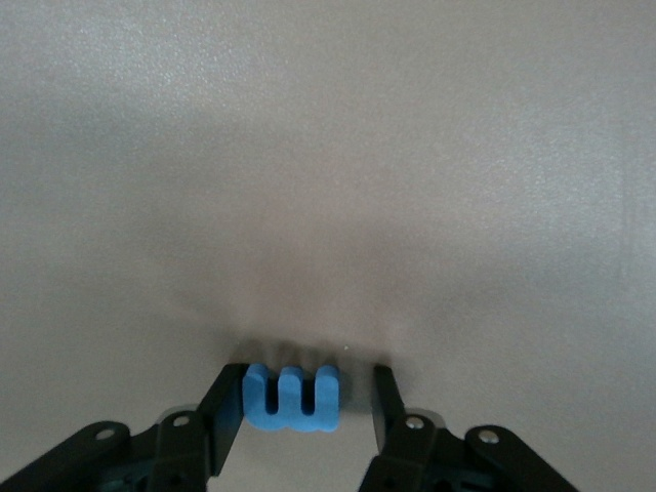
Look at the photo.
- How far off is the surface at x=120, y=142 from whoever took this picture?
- 13.7cm
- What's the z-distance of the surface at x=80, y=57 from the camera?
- 13.1cm
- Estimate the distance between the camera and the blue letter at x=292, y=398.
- 14.7cm
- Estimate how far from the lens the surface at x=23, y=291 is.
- 14.9cm
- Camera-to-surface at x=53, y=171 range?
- 13.9cm
